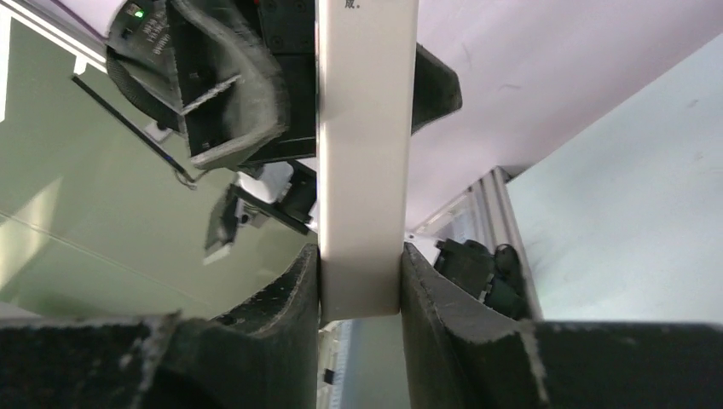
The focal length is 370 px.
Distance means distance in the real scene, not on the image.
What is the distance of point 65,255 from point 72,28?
1198mm

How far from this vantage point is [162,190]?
126.7 cm

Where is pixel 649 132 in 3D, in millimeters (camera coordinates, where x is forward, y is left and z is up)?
(495, -389, 100)

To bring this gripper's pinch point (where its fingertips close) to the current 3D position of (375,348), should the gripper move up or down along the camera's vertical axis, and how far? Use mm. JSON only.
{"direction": "down", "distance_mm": 275}

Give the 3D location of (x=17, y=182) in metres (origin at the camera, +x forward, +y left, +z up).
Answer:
(1.259, 1.204, 0.081)

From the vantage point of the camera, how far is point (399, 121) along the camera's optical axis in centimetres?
11.3

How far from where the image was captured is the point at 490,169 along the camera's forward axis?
0.754 m

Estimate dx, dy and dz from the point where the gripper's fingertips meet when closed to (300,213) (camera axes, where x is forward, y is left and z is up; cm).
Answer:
(38.5, 9.2, 0.6)

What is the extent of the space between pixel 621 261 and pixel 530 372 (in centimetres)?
48.9

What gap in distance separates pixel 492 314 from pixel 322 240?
0.204 ft

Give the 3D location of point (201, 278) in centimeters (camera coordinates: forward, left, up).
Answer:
(156.0, 69.5, -30.8)

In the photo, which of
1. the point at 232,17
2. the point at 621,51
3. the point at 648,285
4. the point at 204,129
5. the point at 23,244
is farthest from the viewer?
the point at 23,244

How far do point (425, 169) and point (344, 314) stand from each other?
2.200 feet

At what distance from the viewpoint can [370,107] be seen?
4.35 inches

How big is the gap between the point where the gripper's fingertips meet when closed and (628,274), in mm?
412

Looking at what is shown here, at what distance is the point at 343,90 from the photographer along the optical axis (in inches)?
4.25

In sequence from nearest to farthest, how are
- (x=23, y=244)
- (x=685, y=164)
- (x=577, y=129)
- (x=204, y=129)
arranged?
(x=204, y=129) < (x=685, y=164) < (x=577, y=129) < (x=23, y=244)

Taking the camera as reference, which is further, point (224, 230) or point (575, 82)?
point (224, 230)

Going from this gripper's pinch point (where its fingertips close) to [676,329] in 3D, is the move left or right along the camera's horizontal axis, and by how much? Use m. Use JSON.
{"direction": "right", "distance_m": 0.029}

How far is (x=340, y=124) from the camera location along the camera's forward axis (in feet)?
0.362

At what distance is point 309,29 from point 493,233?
542mm

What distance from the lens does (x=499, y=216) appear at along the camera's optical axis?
0.655 m

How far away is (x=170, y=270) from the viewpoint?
1525 millimetres

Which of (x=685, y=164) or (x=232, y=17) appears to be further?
(x=685, y=164)

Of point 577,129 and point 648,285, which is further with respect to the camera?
point 577,129

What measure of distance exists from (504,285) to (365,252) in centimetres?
43.4

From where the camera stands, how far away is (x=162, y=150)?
59.7 cm
